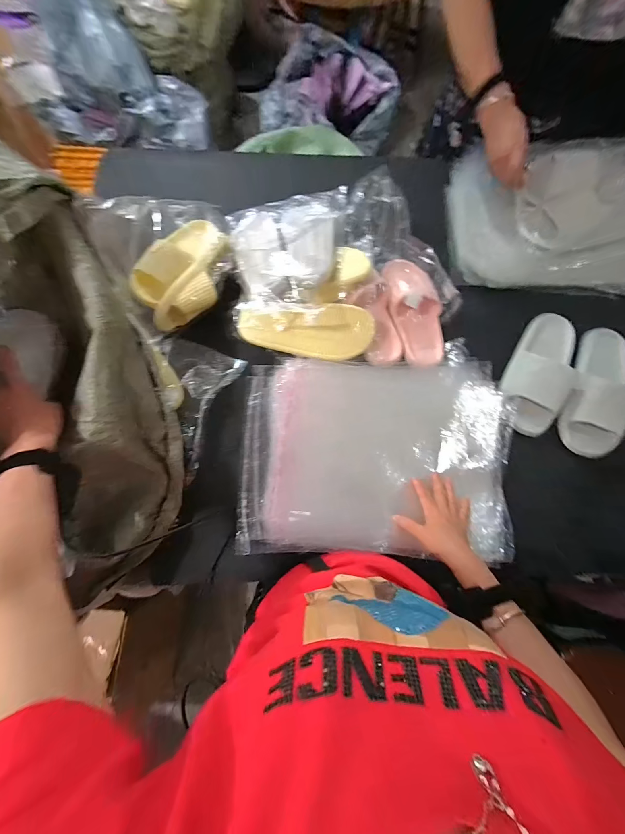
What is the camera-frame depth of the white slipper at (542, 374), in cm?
64.1
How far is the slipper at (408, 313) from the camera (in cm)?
63.9
